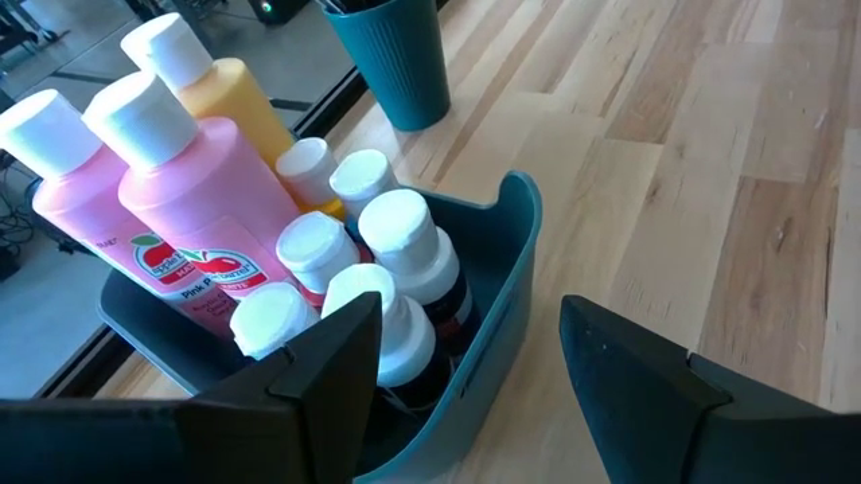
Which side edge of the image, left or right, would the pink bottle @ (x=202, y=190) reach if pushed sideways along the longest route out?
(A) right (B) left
A
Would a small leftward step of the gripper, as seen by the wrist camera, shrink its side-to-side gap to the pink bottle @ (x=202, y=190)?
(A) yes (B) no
A
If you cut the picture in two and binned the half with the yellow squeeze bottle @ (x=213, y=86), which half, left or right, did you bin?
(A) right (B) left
B
